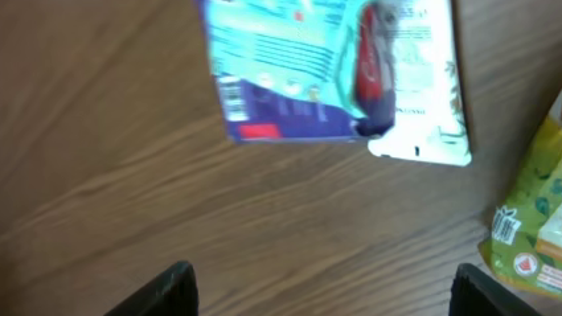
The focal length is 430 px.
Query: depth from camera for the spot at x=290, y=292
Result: ~40.9 centimeters
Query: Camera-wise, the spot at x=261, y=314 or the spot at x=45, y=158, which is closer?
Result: the spot at x=261, y=314
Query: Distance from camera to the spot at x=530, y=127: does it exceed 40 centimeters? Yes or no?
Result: no
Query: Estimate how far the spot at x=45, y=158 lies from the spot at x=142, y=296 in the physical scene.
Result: ~48.4 centimeters
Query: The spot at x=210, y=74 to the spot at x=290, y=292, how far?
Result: ~21.2 centimeters
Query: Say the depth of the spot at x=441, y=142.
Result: ~28.5 centimeters
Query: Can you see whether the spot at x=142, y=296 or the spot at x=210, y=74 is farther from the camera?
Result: the spot at x=210, y=74
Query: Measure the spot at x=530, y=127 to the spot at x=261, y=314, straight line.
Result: ~29.9 centimeters
